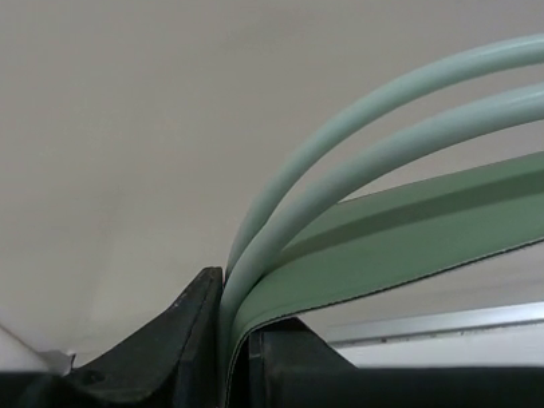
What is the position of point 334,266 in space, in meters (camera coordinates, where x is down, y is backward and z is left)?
(0.012, -0.101, -0.012)

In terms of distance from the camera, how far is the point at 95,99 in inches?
15.97

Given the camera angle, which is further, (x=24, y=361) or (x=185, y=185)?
(x=24, y=361)

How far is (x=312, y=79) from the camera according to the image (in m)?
0.38

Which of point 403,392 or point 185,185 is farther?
point 185,185

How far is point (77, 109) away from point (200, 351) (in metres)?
0.37

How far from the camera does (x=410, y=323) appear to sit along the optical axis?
1.949 feet

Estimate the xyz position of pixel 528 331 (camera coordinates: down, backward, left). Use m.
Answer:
(0.133, -0.543, -0.268)

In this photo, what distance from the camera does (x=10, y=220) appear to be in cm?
52.9

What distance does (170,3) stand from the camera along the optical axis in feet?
1.13

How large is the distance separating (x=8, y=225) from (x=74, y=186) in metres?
0.11

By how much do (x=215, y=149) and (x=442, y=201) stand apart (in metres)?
0.35

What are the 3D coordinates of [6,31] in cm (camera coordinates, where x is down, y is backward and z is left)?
(-12.1, -36.7, 18.7)

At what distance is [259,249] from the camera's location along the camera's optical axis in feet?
0.35

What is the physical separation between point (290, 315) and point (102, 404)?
6.7cm

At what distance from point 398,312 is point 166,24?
415mm

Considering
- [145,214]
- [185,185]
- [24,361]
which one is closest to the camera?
[185,185]

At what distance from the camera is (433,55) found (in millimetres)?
359

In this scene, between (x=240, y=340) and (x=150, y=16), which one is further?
(x=150, y=16)

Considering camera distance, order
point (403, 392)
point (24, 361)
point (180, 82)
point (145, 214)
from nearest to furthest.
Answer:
point (403, 392), point (180, 82), point (145, 214), point (24, 361)

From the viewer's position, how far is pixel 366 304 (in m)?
0.61

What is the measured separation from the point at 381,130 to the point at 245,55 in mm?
114

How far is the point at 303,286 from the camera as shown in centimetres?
10.1
